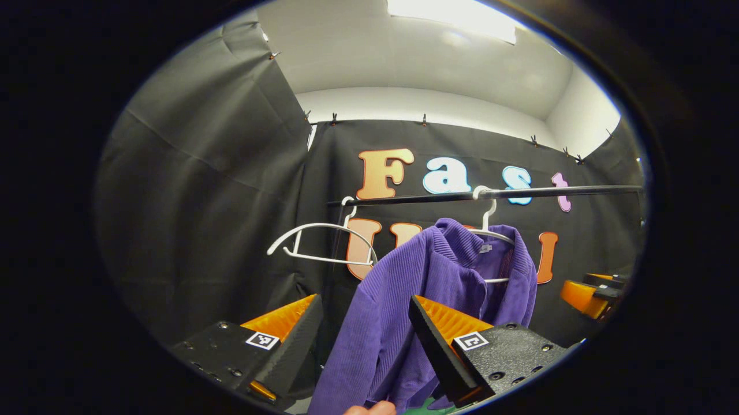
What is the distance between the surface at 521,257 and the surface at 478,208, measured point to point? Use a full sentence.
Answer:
Going straight from the surface at 521,257 to the surface at 478,208 covers 49.2 cm.
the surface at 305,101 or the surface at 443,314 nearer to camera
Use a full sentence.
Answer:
Between the surface at 305,101 and the surface at 443,314, the lens is nearest to the surface at 443,314.
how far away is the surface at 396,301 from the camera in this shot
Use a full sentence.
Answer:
The estimated depth of the surface at 396,301 from the camera is 21.2 cm.
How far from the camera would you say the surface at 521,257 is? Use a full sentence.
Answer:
The distance from the camera to the surface at 521,257 is 24.0 cm.
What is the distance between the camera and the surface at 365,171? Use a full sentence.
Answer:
The surface at 365,171 lies at roughly 89.6 cm from the camera.
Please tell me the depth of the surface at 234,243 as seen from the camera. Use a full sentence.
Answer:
The distance between the camera and the surface at 234,243 comes out to 49.4 cm.
